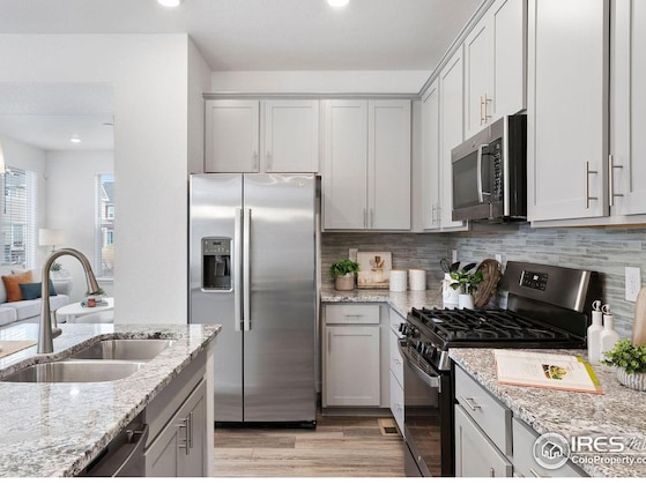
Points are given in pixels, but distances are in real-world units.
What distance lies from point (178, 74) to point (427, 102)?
1.78 metres

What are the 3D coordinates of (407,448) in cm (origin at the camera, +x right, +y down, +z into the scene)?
(44, 108, 247)

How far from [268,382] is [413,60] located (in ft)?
8.66

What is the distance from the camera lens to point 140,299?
124 inches

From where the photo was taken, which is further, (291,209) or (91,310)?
(91,310)

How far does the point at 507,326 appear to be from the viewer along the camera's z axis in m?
2.11

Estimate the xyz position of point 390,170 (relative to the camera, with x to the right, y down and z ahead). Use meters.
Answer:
(0.52, -0.56, 3.71)

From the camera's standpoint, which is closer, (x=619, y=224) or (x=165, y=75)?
(x=619, y=224)

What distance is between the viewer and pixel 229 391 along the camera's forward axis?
319 cm

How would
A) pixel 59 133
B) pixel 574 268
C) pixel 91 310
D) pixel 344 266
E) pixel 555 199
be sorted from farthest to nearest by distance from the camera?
pixel 59 133
pixel 91 310
pixel 344 266
pixel 574 268
pixel 555 199

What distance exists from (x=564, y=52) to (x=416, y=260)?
2520 millimetres

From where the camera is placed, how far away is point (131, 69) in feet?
10.4

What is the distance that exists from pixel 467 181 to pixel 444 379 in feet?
3.50

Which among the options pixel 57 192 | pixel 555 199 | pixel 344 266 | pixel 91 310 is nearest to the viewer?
pixel 555 199

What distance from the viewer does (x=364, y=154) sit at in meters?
3.70

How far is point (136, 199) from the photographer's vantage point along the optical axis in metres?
3.16

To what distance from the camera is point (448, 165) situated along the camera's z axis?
9.76 feet

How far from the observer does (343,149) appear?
12.1ft

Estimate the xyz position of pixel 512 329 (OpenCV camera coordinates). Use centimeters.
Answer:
(79, 37, 200)

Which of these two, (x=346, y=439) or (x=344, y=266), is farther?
(x=344, y=266)

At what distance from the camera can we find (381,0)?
2753 mm

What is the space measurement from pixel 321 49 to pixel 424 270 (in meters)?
1.85

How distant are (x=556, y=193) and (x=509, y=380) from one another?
0.68 metres
